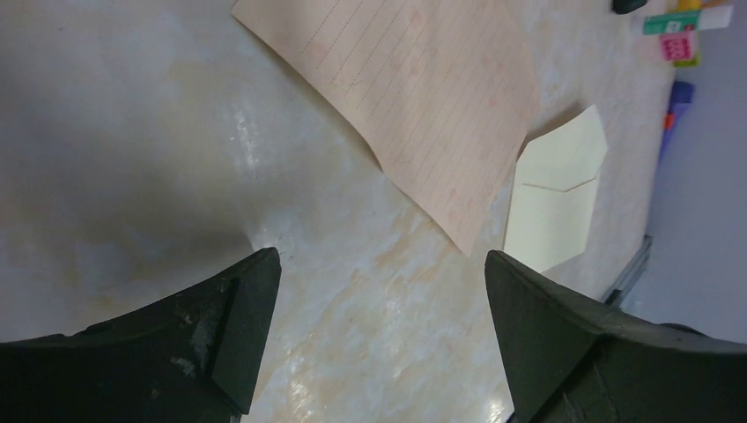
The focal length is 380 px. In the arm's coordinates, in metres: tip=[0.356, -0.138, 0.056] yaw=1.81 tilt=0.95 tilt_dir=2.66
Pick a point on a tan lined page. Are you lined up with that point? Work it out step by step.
Tan lined page: pixel (416, 65)
Spot straight below the gripper: (320, 239)
Gap right in the image ≈ 0.058 m
Gap up in the image ≈ 0.083 m
Image right, in the arm's axes = (cos(yaw), sin(yaw)) = (cos(1.81), sin(1.81)) = (-0.237, 0.972)
Image up, in the arm's axes = (-sin(yaw), cos(yaw)) = (-0.972, -0.237)
Move = gap right × image right + gap up × image up = 0.058 × (-0.237, 0.972) + 0.083 × (-0.972, -0.237) = (-0.094, 0.037) m
New position = tip + move = (0.356, -0.138) + (-0.094, 0.037) = (0.262, -0.101) m
Length of the move = √((-0.094)² + 0.037²) = 0.101 m
Lined up (within 0.02 m)? 0.101 ≥ 0.02, so no
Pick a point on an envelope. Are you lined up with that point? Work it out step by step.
Envelope: pixel (558, 165)
Spot straight below the gripper: (320, 239)
Gap right in the image ≈ 0.271 m
Gap up in the image ≈ 0.018 m
Image right, in the arm's axes = (cos(yaw), sin(yaw)) = (cos(1.81), sin(1.81)) = (-0.237, 0.972)
Image up, in the arm's axes = (-sin(yaw), cos(yaw)) = (-0.972, -0.237)
Move = gap right × image right + gap up × image up = 0.271 × (-0.237, 0.972) + 0.018 × (-0.972, -0.237) = (-0.082, 0.259) m
New position = tip + move = (0.356, -0.138) + (-0.082, 0.259) = (0.274, 0.121) m
Length of the move = √((-0.082)² + 0.259²) = 0.272 m
Lined up (within 0.02 m)? 0.272 ≥ 0.02, so no
